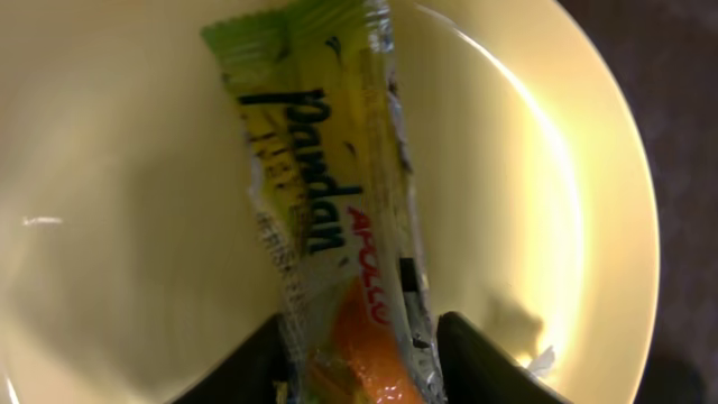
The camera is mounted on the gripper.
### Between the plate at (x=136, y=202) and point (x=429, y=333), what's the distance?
~74 millimetres

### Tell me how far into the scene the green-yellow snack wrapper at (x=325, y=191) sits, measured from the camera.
~79 millimetres

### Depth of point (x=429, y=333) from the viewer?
~78 millimetres

